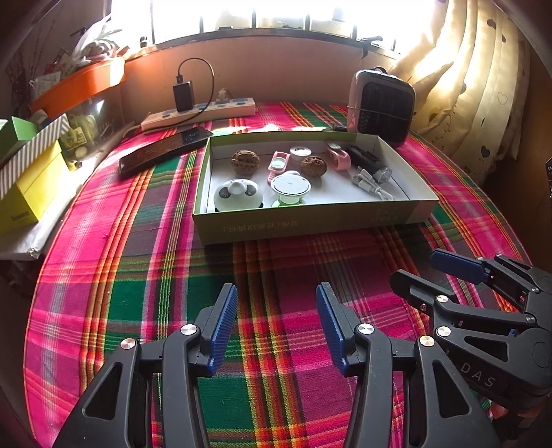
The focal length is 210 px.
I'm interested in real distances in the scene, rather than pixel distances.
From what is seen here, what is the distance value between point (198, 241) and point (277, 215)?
2.93 inches

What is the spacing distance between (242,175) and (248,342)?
178mm

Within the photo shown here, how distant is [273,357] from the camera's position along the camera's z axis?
119 millimetres

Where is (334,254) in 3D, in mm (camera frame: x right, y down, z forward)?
(49, 17, 173)

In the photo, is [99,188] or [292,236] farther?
[99,188]

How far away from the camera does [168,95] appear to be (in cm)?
43.9

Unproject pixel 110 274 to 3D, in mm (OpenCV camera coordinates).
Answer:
(-152, 37, 149)

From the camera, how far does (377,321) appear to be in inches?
5.26

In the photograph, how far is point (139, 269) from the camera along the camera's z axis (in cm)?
15.6

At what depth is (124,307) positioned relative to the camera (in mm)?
131

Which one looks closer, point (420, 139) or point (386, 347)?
point (386, 347)

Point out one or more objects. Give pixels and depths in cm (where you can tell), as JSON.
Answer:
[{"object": "curtain", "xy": [476, 86]}, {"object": "small heater", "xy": [381, 107], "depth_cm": 26.8}, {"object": "round white-and-green gadget", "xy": [291, 188], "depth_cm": 17.3}, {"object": "charger", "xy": [198, 112], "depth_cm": 36.5}, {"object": "shallow green cardboard box", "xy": [311, 224], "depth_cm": 17.4}, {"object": "white cable", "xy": [373, 186]}]

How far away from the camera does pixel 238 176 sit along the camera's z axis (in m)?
0.236

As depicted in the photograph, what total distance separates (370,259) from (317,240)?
0.161ft

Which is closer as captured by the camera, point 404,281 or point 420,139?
point 404,281

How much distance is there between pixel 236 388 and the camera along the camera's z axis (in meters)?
0.104

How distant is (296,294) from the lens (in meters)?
0.149

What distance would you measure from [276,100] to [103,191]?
1.593 ft
